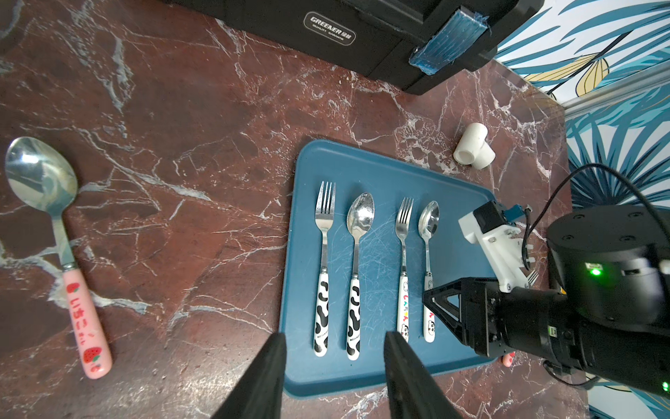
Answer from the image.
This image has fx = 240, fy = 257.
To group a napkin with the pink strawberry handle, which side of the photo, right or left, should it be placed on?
Left.
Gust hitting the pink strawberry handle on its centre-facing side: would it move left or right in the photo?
Left.
